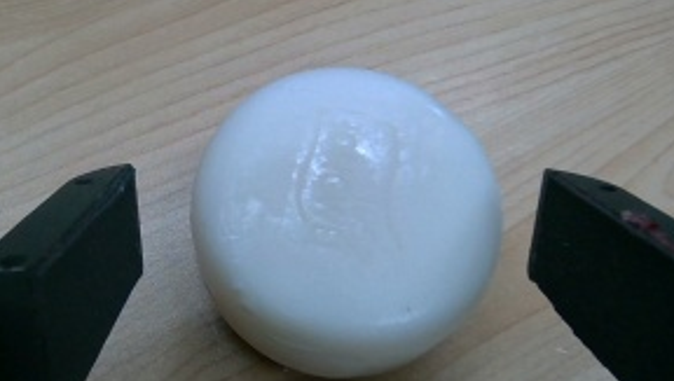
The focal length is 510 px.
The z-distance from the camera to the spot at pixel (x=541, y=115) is 16.4 cm.
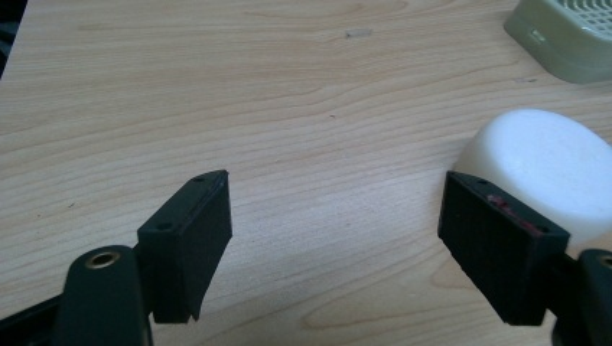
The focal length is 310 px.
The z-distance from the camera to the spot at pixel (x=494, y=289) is 7.3 cm.
